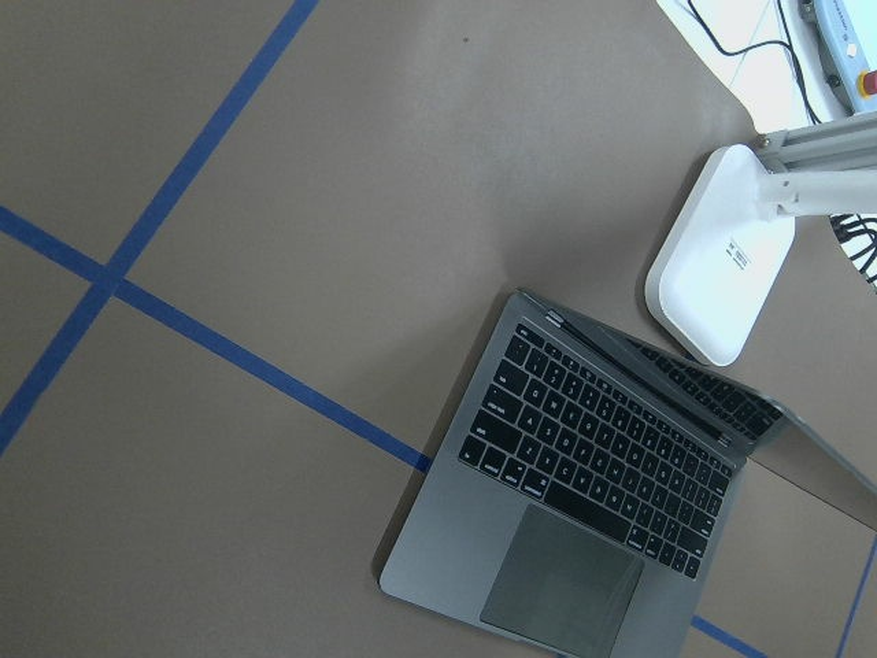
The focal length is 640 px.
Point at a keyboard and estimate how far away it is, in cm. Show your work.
Position in the image: (555, 431)
Opposite edges: (572, 517), (633, 399)
Span in the image = sqrt((633 - 572)**2 + (517 - 399)**2) = 133 px
True span ~ 10.3 cm
Distance from the camera = focal length * true span / span in the image = 640 * 10.3 / 133 = 49.6 cm
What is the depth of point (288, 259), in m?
0.36
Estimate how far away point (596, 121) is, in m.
0.47
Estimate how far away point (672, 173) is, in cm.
51.5
